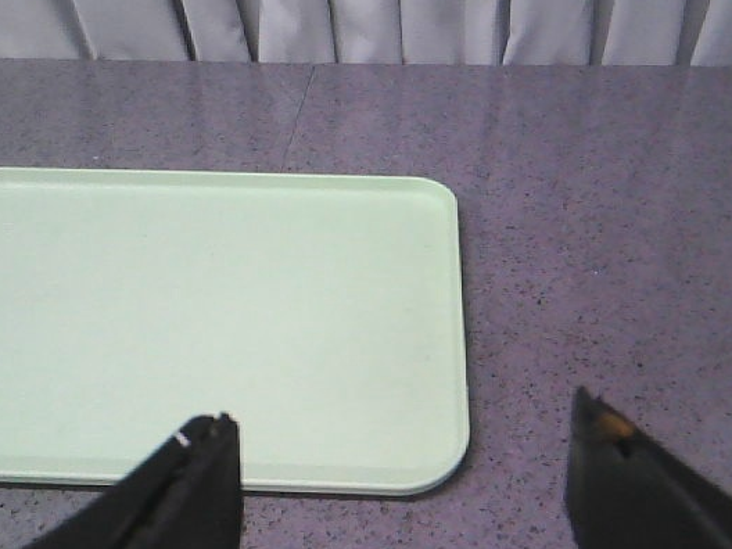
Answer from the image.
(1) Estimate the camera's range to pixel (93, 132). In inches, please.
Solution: roughly 23.6 inches
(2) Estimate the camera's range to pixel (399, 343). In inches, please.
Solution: roughly 15.4 inches
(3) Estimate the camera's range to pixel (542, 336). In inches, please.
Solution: roughly 15.5 inches
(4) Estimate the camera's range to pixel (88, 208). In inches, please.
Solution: roughly 19.8 inches
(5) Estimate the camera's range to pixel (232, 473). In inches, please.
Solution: roughly 4.4 inches
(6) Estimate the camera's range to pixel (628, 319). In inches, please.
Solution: roughly 15.9 inches
